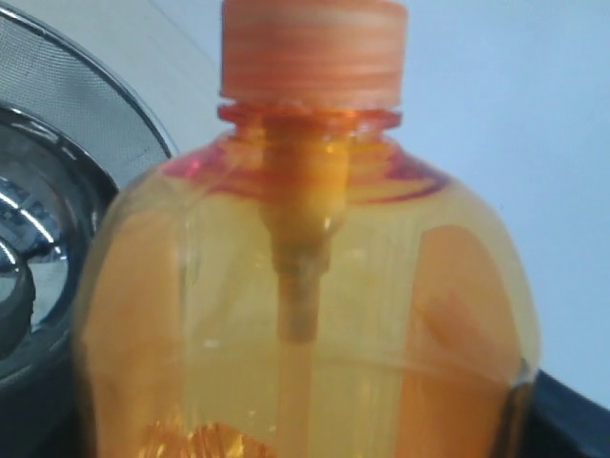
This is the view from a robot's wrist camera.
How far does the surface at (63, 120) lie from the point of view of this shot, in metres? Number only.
0.249

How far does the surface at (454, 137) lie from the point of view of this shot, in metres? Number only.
0.444

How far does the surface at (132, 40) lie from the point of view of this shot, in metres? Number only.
0.430

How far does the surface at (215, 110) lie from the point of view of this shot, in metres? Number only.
0.443

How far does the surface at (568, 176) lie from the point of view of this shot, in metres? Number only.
0.421

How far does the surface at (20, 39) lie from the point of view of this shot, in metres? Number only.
0.240

